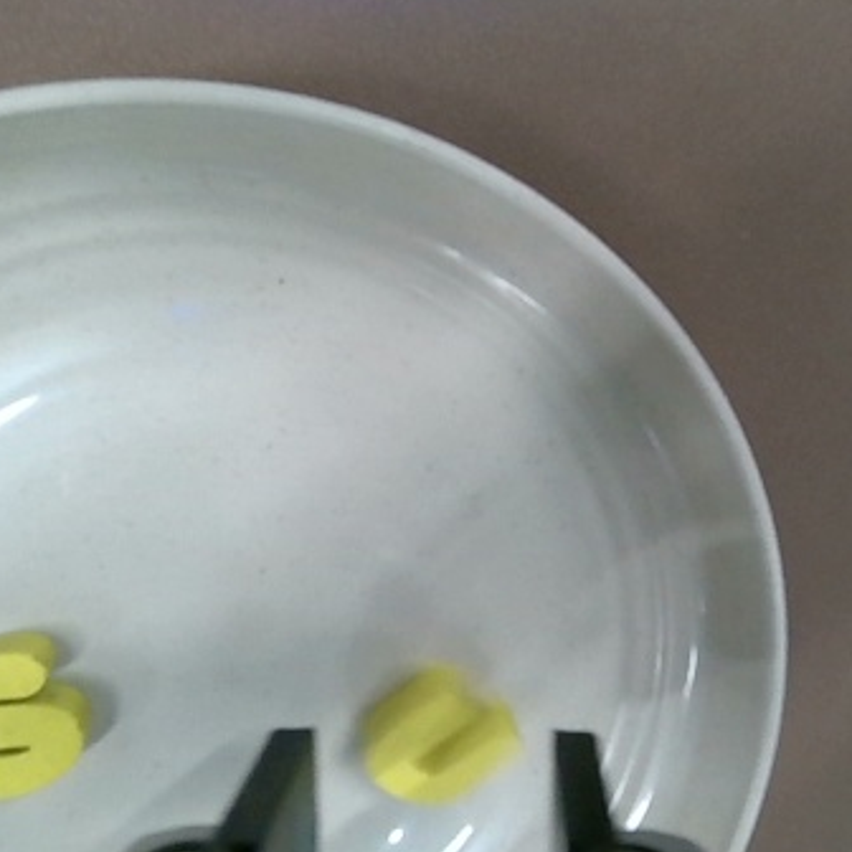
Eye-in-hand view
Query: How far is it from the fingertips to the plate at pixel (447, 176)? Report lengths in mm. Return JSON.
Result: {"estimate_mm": 99}
